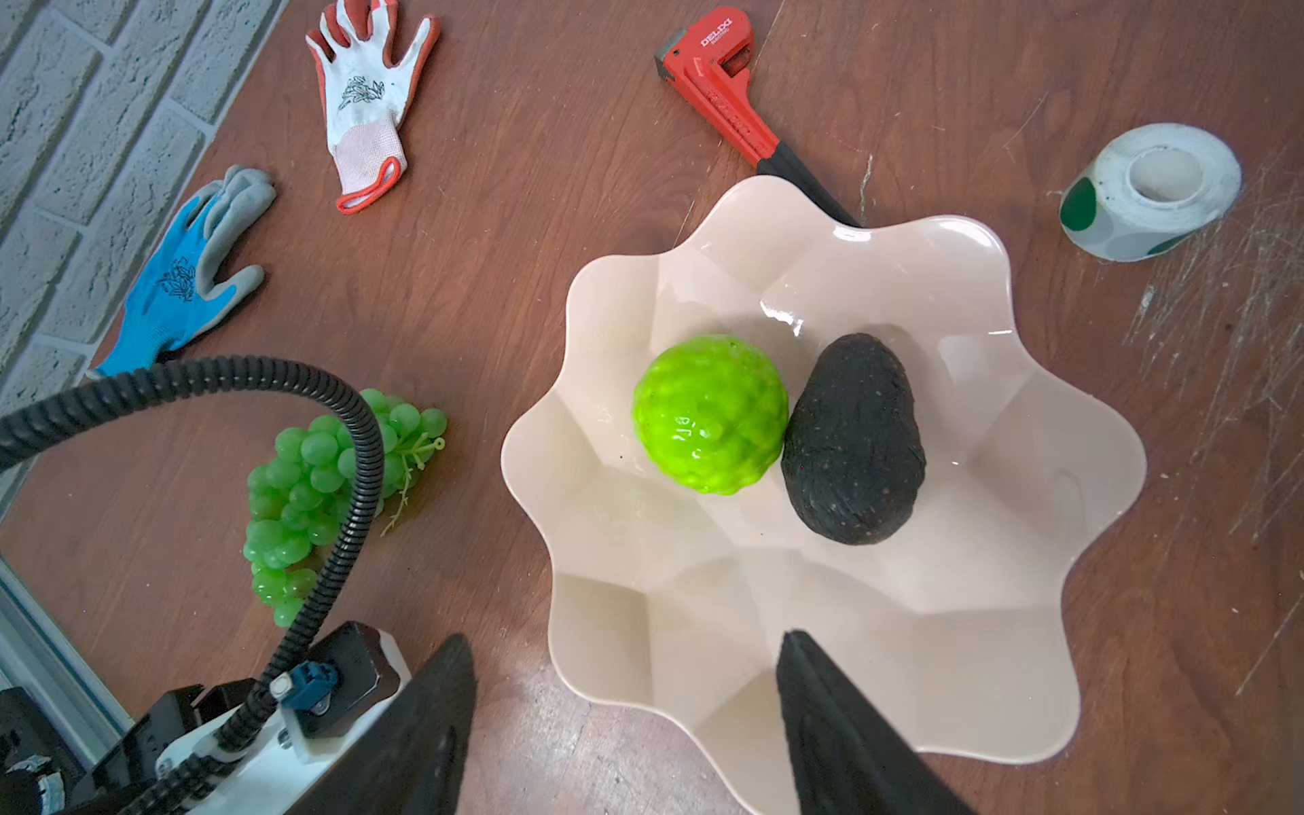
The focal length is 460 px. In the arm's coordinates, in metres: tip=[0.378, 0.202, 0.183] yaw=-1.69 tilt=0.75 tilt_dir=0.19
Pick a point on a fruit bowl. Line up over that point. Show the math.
Fruit bowl: pixel (685, 575)
Where the gripper would land: (704, 569)
Gap right in the image: about -0.010 m
Gap up in the image: about -0.003 m
Image right, in the arm's axes = (cos(yaw), sin(yaw)) = (cos(-1.69), sin(-1.69)) = (-0.119, -0.993)
Image up, in the arm's axes = (-sin(yaw), cos(yaw)) = (0.993, -0.119)
Move = gap right * image right + gap up * image up = -0.010 * (-0.119, -0.993) + (-0.003) * (0.993, -0.119) = (-0.002, 0.010) m
Goal = tip + move = (0.378, 0.202) + (-0.002, 0.010) = (0.376, 0.212) m
Distance to move = sqrt((-0.002)^2 + 0.010^2) = 0.010 m
Lined up before moving (within 0.02 m)? 0.010 < 0.02, so yes
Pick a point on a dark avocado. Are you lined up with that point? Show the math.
Dark avocado: pixel (853, 451)
Where the gripper would land: (704, 569)
Gap right in the image: about 0.070 m
Gap up in the image: about 0.052 m
Image right, in the arm's axes = (cos(yaw), sin(yaw)) = (cos(-1.69), sin(-1.69)) = (-0.119, -0.993)
Image up, in the arm's axes = (-sin(yaw), cos(yaw)) = (0.993, -0.119)
Move = gap right * image right + gap up * image up = 0.070 * (-0.119, -0.993) + 0.052 * (0.993, -0.119) = (0.043, -0.076) m
Goal = tip + move = (0.378, 0.202) + (0.043, -0.076) = (0.421, 0.126) m
Distance to move = sqrt(0.043^2 + (-0.076)^2) = 0.087 m
Lined up (within 0.02 m)? 0.087 >= 0.02, so no
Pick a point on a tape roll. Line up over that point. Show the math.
Tape roll: pixel (1156, 188)
Where the gripper would land: (704, 569)
Gap right in the image: about 0.222 m
Gap up in the image: about 0.168 m
Image right, in the arm's axes = (cos(yaw), sin(yaw)) = (cos(-1.69), sin(-1.69)) = (-0.119, -0.993)
Image up, in the arm's axes = (-sin(yaw), cos(yaw)) = (0.993, -0.119)
Move = gap right * image right + gap up * image up = 0.222 * (-0.119, -0.993) + 0.168 * (0.993, -0.119) = (0.140, -0.240) m
Goal = tip + move = (0.378, 0.202) + (0.140, -0.240) = (0.518, -0.038) m
Distance to move = sqrt(0.140^2 + (-0.240)^2) = 0.278 m
Lined up before moving (within 0.02 m)? 0.278 >= 0.02, so no
